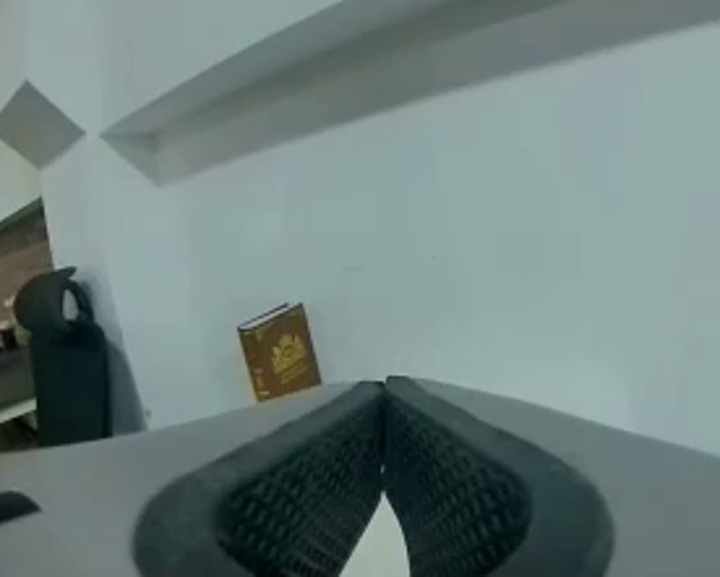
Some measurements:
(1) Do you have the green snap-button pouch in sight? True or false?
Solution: false
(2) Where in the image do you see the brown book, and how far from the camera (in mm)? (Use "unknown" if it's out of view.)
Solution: column 283, row 351, 795 mm
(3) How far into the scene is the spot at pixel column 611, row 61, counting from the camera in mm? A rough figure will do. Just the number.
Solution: 457
